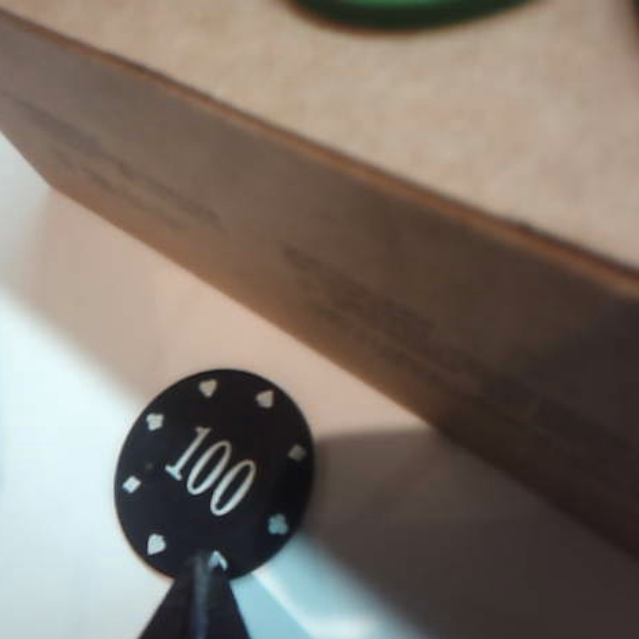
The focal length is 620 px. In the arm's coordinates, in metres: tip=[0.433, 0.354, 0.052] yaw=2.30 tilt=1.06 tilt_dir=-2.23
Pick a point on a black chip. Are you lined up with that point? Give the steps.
Black chip: at (216, 464)
Going straight down, the gripper lands at: (223, 573)
Gap right in the image ≈ -0.002 m
Gap up in the image ≈ 0.018 m
Image right, in the arm's axes = (cos(yaw), sin(yaw)) = (cos(2.30), sin(2.30)) = (-0.666, 0.746)
Image up, in the arm's axes = (-sin(yaw), cos(yaw)) = (-0.746, -0.666)
Move = gap right × image right + gap up × image up = -0.002 × (-0.666, 0.746) + 0.018 × (-0.746, -0.666) = (-0.012, -0.013) m
New position = tip + move = (0.433, 0.354) + (-0.012, -0.013) = (0.421, 0.341) m
Length of the move = √((-0.012)² + (-0.013)²) = 0.018 m
Lined up (within 0.02 m)? 0.018 < 0.02, so yes
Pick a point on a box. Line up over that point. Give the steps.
Box: at (452, 205)
Going straight down, the gripper lands at: (223, 573)
Gap right in the image ≈ 0.041 m
Gap up in the image ≈ 0.018 m
Image right, in the arm's axes = (cos(yaw), sin(yaw)) = (cos(2.30), sin(2.30)) = (-0.666, 0.746)
Image up, in the arm's axes = (-sin(yaw), cos(yaw)) = (-0.746, -0.666)
Move = gap right × image right + gap up × image up = 0.041 × (-0.666, 0.746) + 0.018 × (-0.746, -0.666) = (-0.041, 0.019) m
New position = tip + move = (0.433, 0.354) + (-0.041, 0.019) = (0.392, 0.373) m
Length of the move = √((-0.041)² + 0.019²) = 0.045 m
Already lined up (within 0.02 m)? 0.045 ≥ 0.02, so no
